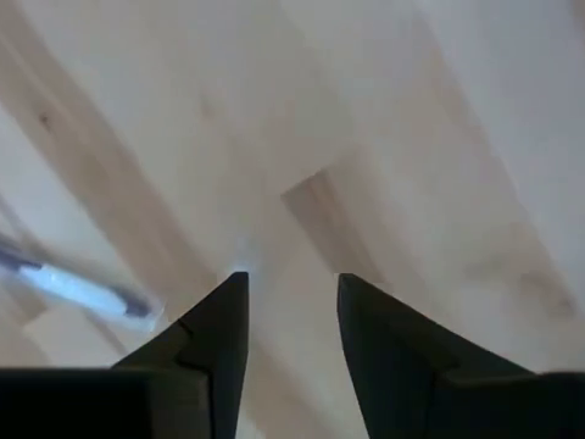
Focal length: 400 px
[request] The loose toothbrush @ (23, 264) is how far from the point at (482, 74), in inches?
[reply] 9 inches.
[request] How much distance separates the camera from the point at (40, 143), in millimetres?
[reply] 182 millimetres.
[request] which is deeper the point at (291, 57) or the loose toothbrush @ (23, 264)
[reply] The loose toothbrush @ (23, 264).
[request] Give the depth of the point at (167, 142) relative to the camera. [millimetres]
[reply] 180 millimetres.
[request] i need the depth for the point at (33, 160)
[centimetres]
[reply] 19 centimetres.
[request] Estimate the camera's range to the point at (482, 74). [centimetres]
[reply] 16 centimetres.
